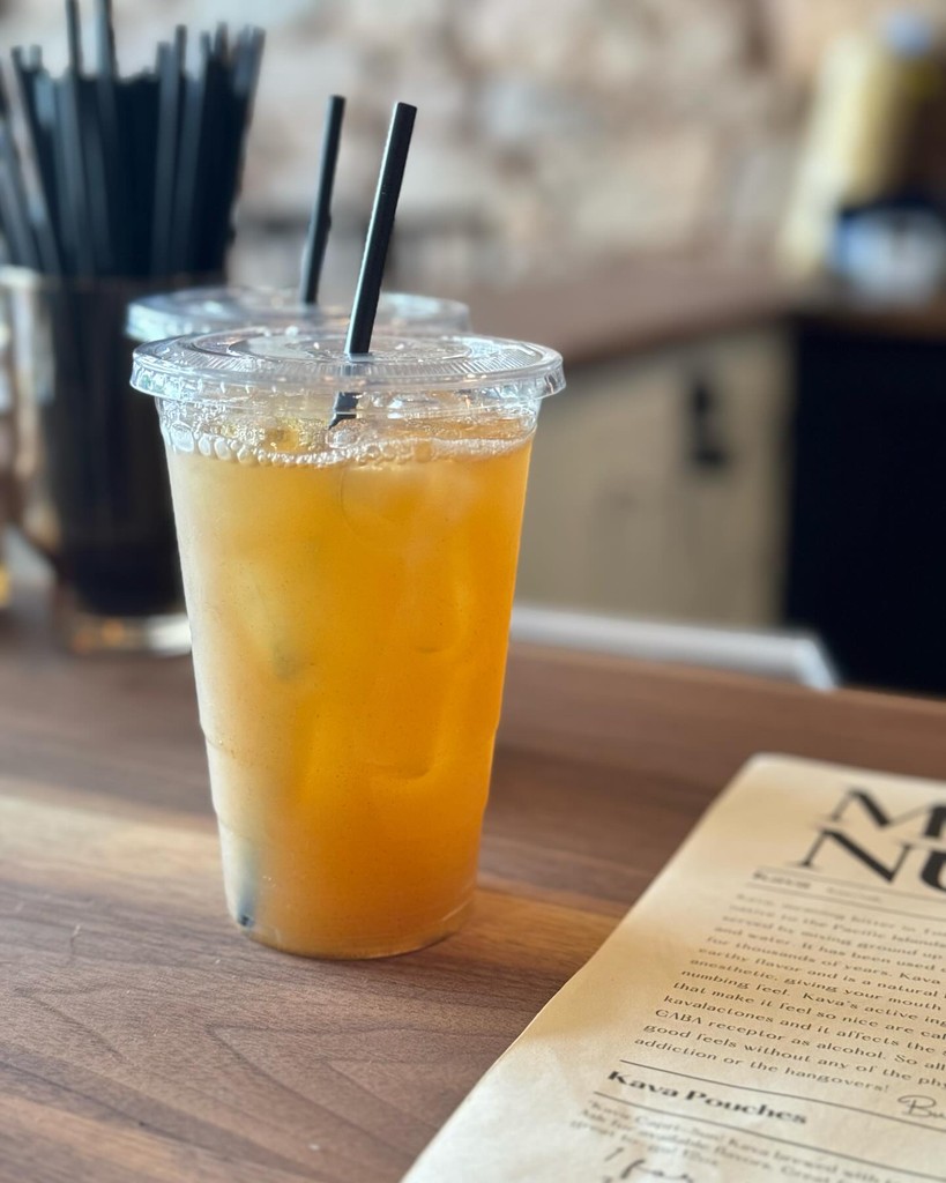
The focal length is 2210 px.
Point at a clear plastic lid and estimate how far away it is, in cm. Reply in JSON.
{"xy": [334, 373], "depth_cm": 50.4}
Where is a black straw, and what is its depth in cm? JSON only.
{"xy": [377, 250], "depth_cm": 52.1}
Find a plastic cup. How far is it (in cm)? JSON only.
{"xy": [350, 612], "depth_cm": 51.2}
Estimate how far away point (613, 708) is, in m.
0.710
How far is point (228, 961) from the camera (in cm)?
53.2
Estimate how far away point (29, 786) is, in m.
0.633
